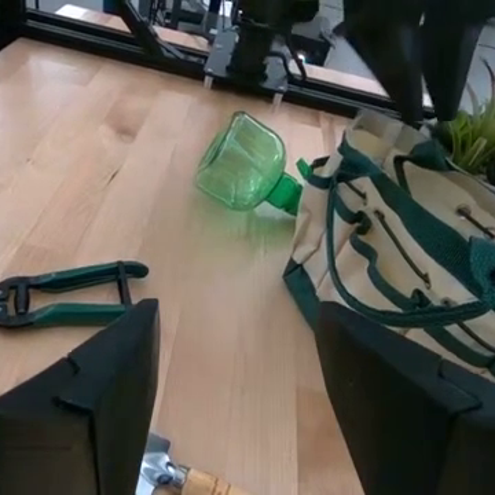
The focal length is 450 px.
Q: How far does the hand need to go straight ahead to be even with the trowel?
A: About 9.7 cm.
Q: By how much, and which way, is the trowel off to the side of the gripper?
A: 3.1 cm to the left, more or less.
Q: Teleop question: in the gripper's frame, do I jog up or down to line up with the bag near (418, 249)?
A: The gripper should go down.
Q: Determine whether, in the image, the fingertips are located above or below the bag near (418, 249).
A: The fingertips appear below the bag near (418, 249) in the image.
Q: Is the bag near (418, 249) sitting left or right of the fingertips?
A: That's right.
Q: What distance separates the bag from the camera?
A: Estimated at 24.0 cm.
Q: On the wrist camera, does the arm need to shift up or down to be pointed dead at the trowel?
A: Down in the wrist-cam view.
